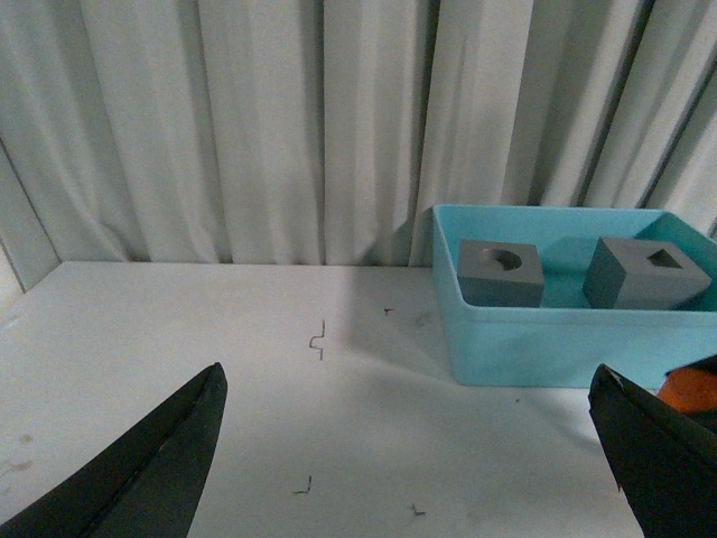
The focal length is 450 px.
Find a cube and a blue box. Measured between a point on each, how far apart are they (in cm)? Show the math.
Cube: at (499, 274), depth ≈ 47.0 cm
Blue box: at (553, 344), depth ≈ 41.7 cm
Gap across the image ≈ 7.5 cm
Depth gap = 47.0 - 41.7 = 5.3 cm
Total distance = sqrt(gap across the image^2 + depth gap^2) = sqrt(7.5^2 + 5.3^2) = 9.2 cm
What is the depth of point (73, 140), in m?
0.54
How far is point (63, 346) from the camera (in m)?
0.50
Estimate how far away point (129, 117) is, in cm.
51.5
